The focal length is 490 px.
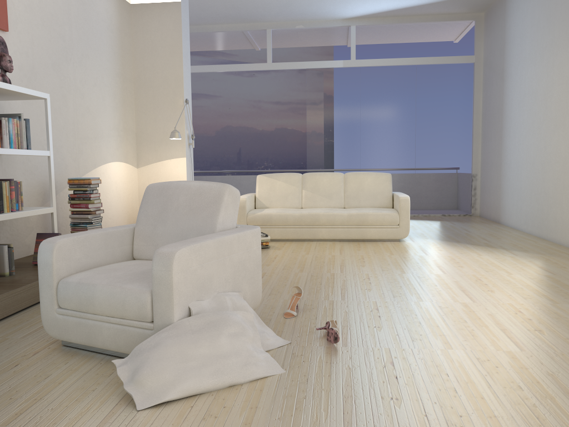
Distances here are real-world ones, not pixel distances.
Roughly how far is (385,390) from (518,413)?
19.8 inches

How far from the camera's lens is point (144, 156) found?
22.7ft

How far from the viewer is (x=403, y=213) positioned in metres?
6.03

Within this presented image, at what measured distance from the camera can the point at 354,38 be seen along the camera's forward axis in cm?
893

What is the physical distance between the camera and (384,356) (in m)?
2.42

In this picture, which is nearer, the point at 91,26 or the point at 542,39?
the point at 91,26

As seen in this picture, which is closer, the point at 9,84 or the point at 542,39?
the point at 9,84

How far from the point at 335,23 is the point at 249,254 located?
7.20 m

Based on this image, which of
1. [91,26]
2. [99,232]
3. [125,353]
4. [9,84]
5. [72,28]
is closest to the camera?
[125,353]

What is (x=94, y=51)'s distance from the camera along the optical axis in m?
5.73

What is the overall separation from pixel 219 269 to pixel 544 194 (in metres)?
5.08

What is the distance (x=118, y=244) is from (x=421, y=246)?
3.80 meters

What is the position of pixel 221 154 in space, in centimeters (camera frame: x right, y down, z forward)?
(-181, -170, 1416)

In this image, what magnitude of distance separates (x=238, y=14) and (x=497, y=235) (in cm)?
559

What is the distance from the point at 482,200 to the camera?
28.7 ft

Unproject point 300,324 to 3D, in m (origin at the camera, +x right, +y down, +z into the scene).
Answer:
(0.10, 0.66, 2.94)

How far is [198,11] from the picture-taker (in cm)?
837

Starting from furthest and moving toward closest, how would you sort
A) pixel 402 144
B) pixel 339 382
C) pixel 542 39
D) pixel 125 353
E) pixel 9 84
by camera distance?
pixel 402 144 > pixel 542 39 > pixel 9 84 > pixel 125 353 > pixel 339 382

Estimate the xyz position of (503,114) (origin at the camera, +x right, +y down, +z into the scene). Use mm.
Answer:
(3395, -1528, 7632)

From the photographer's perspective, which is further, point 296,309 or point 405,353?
point 296,309

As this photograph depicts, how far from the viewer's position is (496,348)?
251 cm

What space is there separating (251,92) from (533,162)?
960 centimetres

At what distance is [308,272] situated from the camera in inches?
173
